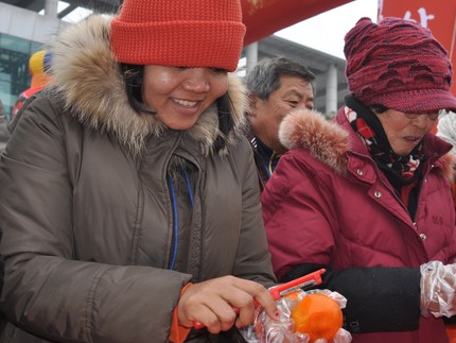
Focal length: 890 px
Along its longest axis, the red handled peeler located at [285, 289] measures 0.2 m.
From the viewpoint of this photo, the red handled peeler located at [285, 289] is 1.4 m away.
